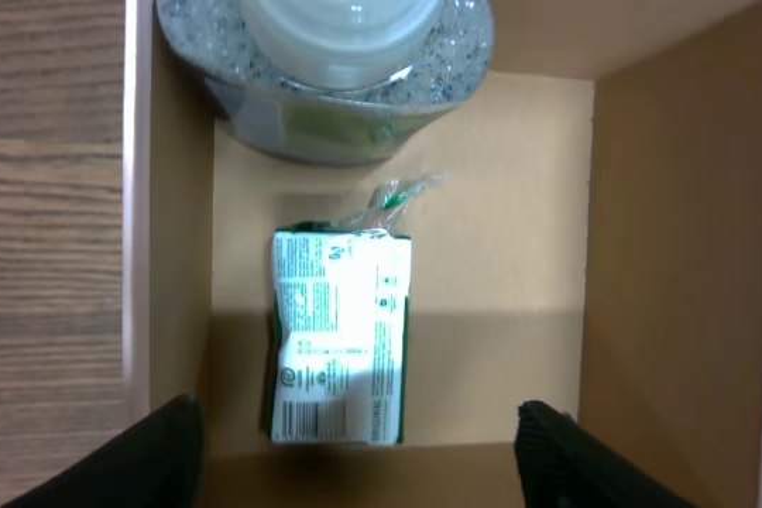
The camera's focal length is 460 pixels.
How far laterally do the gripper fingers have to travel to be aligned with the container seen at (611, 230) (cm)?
11.6 to the right
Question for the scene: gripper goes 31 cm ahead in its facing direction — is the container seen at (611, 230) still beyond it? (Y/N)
N
